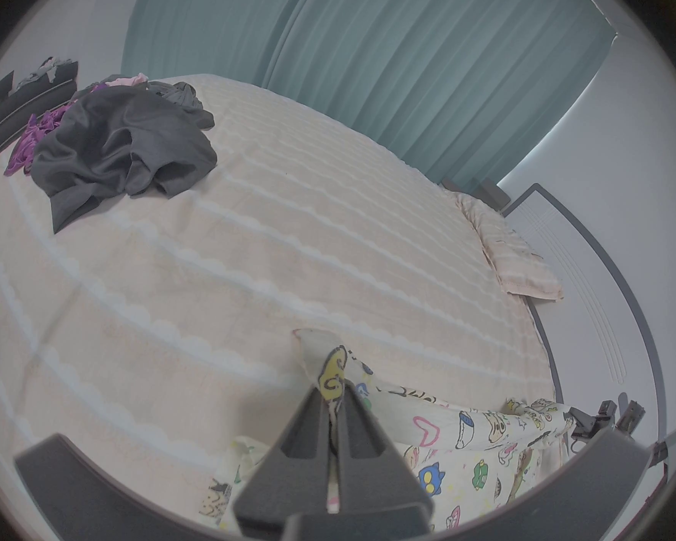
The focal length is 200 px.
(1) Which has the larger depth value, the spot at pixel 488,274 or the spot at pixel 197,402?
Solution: the spot at pixel 488,274
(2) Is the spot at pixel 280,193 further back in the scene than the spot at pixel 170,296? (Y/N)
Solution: Y
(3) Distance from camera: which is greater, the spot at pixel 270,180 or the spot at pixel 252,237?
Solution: the spot at pixel 270,180
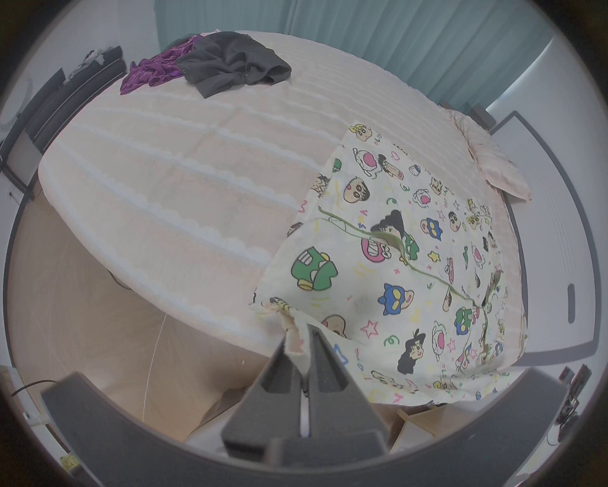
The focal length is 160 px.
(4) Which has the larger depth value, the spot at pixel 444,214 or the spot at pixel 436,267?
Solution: the spot at pixel 444,214
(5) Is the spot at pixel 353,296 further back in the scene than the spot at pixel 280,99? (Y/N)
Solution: N
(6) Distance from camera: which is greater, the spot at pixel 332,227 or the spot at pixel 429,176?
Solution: the spot at pixel 429,176
